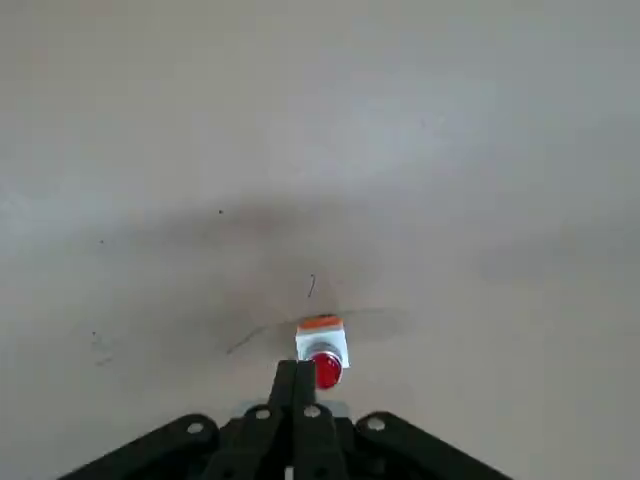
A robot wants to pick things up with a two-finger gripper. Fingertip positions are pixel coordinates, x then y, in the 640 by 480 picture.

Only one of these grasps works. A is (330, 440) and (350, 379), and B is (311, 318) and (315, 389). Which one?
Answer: B

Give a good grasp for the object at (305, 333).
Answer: [[305, 369], [347, 333]]

